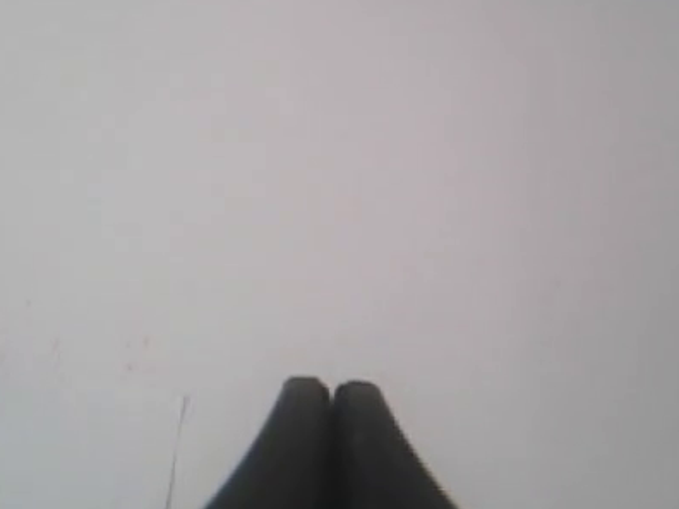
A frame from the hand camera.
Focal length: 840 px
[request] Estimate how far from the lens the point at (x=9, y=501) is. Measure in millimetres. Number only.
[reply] 405
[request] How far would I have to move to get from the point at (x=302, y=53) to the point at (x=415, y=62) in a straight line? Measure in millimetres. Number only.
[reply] 76
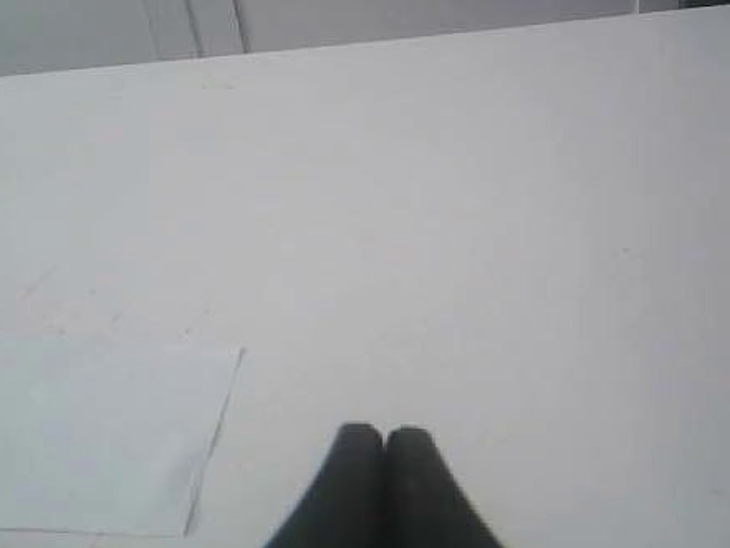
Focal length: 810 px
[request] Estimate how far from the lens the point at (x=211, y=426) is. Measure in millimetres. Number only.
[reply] 358
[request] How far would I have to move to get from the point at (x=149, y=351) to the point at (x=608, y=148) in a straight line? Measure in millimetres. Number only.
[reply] 295
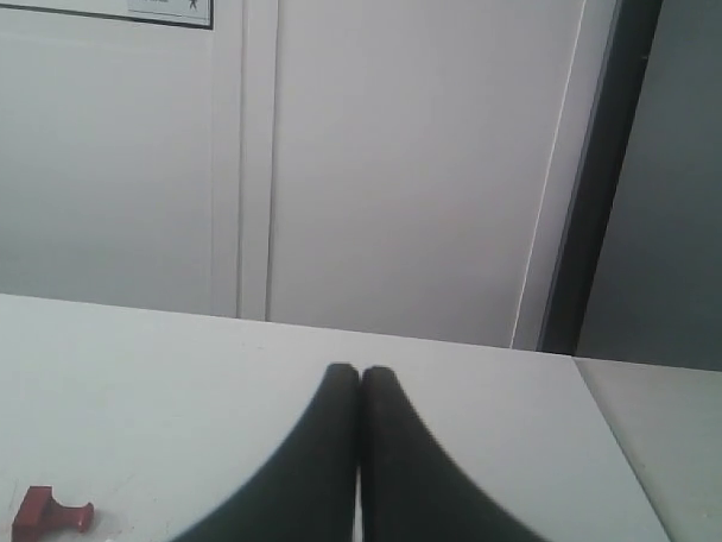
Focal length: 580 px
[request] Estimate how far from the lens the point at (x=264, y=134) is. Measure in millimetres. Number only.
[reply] 947
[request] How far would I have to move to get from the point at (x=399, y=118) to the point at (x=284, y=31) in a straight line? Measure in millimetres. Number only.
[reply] 220
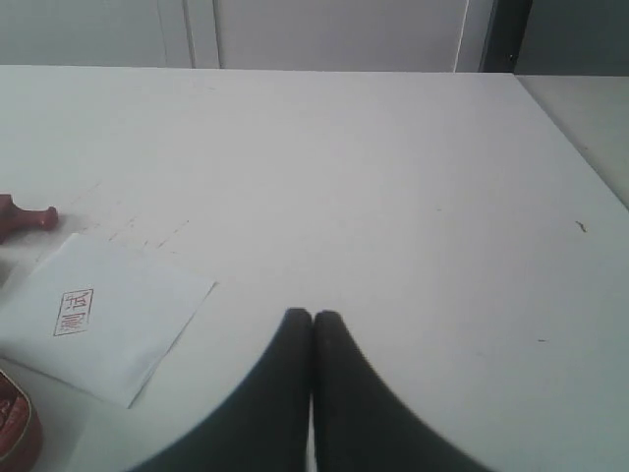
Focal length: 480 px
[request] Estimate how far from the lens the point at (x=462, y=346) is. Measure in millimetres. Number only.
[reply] 306
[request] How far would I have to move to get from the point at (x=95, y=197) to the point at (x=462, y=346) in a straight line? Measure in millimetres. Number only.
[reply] 339
